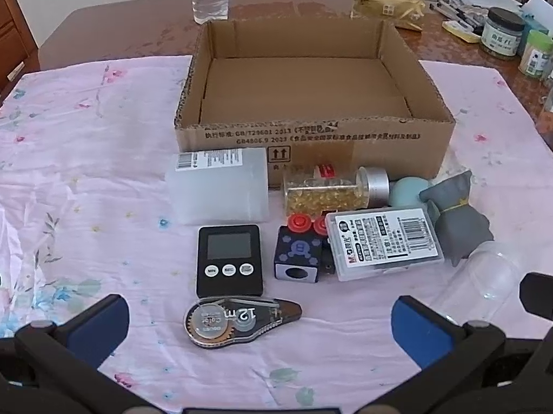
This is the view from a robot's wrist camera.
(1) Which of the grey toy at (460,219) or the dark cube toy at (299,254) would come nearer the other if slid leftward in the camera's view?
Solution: the grey toy
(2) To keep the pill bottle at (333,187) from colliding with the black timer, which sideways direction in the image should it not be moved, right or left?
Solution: left
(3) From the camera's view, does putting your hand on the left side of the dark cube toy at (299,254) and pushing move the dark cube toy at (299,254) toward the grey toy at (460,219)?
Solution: yes
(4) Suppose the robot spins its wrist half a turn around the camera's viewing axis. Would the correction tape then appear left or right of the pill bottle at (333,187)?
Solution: right
